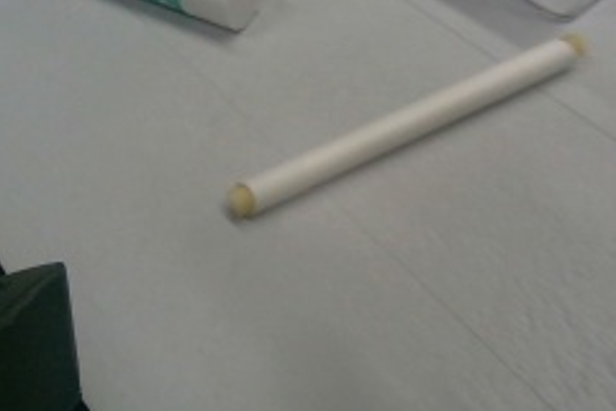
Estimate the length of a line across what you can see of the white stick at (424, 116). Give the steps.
Actual span ≈ 15.0 cm
Edge pixels: (229, 206), (581, 44)
Span in the image = sqrt((581 - 229)^2 + (206 - 44)^2) = 387 px
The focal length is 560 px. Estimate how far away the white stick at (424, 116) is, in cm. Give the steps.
Distance = focal length * actual span / span in the image = 560 * 15.0 / 387 = 21.7 cm
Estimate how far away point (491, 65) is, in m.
0.213
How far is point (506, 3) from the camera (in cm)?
23.8
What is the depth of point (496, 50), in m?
0.227
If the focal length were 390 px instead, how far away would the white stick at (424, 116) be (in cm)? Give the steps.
Distance = focal length * actual span / span in the image = 390 * 15.0 / 387 = 15.1 cm
